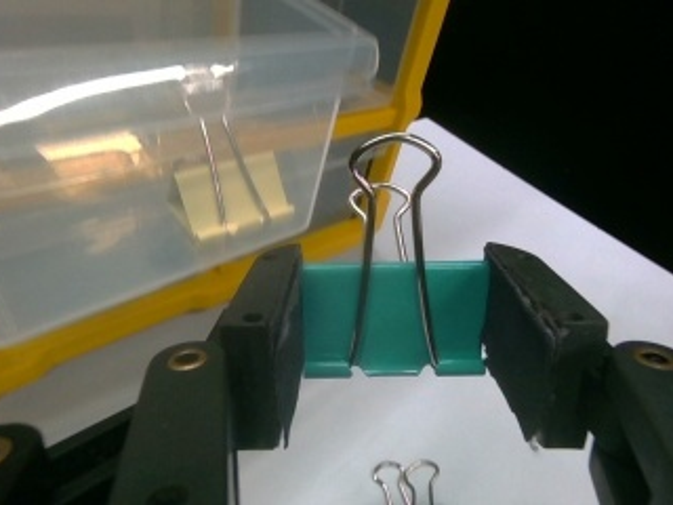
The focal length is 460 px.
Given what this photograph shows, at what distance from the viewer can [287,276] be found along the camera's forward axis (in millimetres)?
85

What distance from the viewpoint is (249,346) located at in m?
0.069

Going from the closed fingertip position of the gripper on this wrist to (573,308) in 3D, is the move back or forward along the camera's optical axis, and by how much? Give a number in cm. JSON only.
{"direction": "back", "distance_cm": 4.1}

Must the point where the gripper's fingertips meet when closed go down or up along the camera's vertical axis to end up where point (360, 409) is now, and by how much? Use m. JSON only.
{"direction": "down", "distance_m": 0.085}

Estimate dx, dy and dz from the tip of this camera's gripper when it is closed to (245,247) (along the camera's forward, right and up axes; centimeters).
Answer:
(5.8, -4.7, 0.8)

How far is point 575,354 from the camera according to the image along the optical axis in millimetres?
67

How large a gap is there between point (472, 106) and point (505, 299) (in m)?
0.953

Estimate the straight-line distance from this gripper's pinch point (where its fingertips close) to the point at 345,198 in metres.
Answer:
0.229

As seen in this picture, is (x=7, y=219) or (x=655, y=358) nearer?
(x=655, y=358)

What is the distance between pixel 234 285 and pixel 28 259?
0.153m

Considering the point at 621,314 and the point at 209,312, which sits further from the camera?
the point at 621,314

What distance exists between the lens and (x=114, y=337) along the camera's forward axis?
0.254m

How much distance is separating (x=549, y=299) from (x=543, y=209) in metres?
0.452

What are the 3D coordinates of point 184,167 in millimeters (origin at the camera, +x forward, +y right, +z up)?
(153, -51, 28)

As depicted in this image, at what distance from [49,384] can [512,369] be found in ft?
0.806

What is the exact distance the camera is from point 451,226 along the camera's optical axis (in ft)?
1.384

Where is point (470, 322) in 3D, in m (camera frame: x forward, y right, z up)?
(0.092, 0.027, -0.014)

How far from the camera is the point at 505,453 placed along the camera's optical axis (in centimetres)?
26.3

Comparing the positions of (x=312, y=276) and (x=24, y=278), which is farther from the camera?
(x=24, y=278)

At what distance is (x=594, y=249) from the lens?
44.5cm

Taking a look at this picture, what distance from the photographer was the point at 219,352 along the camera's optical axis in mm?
67

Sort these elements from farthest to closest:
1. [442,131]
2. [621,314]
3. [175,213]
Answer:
[442,131] > [621,314] > [175,213]

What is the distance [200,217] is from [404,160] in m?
0.367

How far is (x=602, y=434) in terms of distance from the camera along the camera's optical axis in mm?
66

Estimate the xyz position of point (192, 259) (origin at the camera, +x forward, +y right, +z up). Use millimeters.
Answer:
(160, -50, -3)

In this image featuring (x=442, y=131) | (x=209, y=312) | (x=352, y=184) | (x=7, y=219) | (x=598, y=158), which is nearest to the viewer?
(x=7, y=219)

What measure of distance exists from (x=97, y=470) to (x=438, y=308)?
2.46 inches
